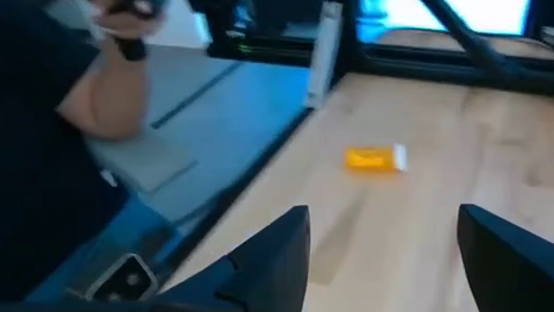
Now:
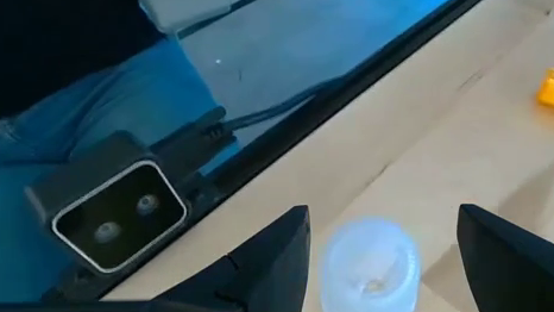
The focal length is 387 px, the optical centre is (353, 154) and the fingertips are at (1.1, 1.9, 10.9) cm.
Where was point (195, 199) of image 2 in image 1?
[157, 275]
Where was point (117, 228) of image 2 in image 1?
[117, 294]
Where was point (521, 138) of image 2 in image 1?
[340, 189]
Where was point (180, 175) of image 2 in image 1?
[149, 260]
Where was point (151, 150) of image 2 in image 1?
[132, 248]
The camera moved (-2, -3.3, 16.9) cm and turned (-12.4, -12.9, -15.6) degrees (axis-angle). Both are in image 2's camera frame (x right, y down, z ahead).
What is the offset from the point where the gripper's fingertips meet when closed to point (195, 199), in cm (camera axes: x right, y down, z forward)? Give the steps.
In image 1: (157, 275)
Lens distortion: small
Corrected for the turn = (157, 275) rotated by (12.4, 12.9, 15.6) degrees = (249, 143)
Parallax in y = 143 − 199 = -56 px
Pixels from centre = 143 − 154 = -11 px
Depth = (focal length × move down − pixels from centre × move ahead) / parallax = (387 × (-3.3) − (-11) × 16.9) / (-56) = (-1277.1 − (-185.9)) / (-56) = -1091.2 / (-56) = 19.5 cm
Right of the camera = (x − centre x) × depth / focal length = (195 − 353) × 19.5 / 387 = -8.0 cm
Down from the camera = (y − centre y) × depth / focal length = (199 − 154) × 19.5 / 387 = 2.3 cm
Offset = (right, down, depth) − fingertips = (-8.0, 2.3, 19.5) − (1.1, 1.9, 10.9) = (-9.1, 0.4, 8.6) cm
Between the fingers? no
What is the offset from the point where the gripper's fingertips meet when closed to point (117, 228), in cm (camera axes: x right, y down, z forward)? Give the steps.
In image 1: (117, 294)
Lens distortion: small
Corrected for the turn = (117, 294) rotated by (12.4, 12.9, 15.6) degrees = (215, 149)
Parallax in x = 215 − 117 = 98 px
Pixels from centre = 215 − 353 = -138 px
Depth = (focal length × move right − pixels from centre × move ahead) / parallax = (387 × (-2) − (-138) × 16.9) / 98 = (-774 − (-2332.2)) / 98 = 1558.2 / 98 = 15.9 cm
Right of the camera = (x − centre x) × depth / focal length = (117 − 353) × 15.9 / 387 = -9.7 cm
Down from the camera = (y − centre y) × depth / focal length = (228 − 154) × 15.9 / 387 = 3.0 cm
Offset = (right, down, depth) − fingertips = (-9.7, 3.0, 15.9) − (1.1, 1.9, 10.9) = (-10.8, 1.1, 5.0) cm
Between the fingers? no
